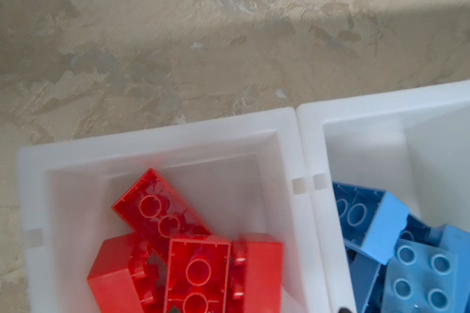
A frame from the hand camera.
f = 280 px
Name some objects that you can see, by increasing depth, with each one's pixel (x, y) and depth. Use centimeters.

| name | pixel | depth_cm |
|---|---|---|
| blue toy brick | [371, 220] | 14.2 |
| blue toy brick | [415, 230] | 17.0 |
| red toy brick | [151, 207] | 17.3 |

